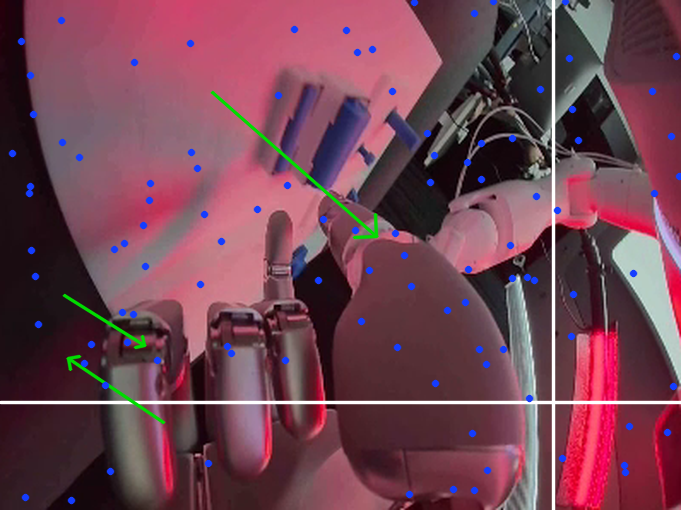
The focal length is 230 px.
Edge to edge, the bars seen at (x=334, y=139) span 22 mm.
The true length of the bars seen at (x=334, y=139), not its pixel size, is 60 mm.
